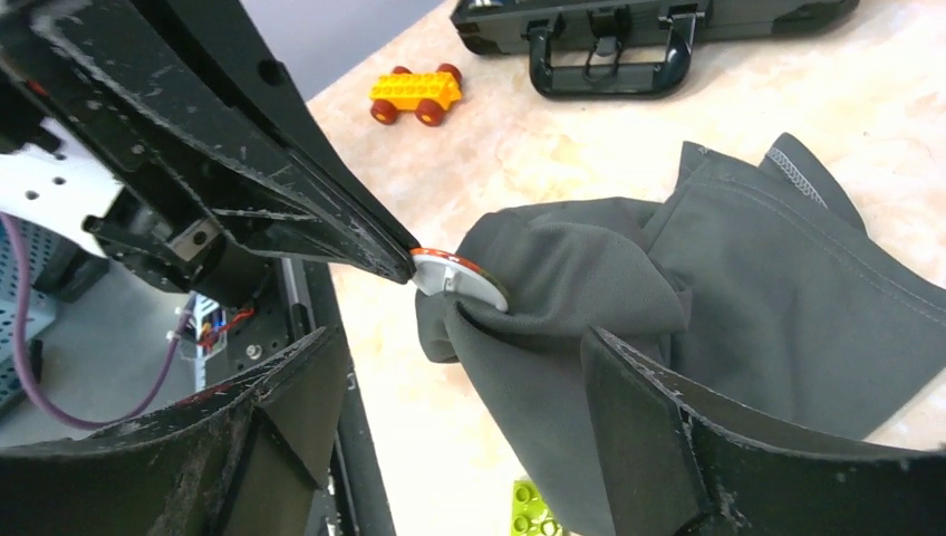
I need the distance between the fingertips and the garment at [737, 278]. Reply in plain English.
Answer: Around 187 millimeters to the garment.
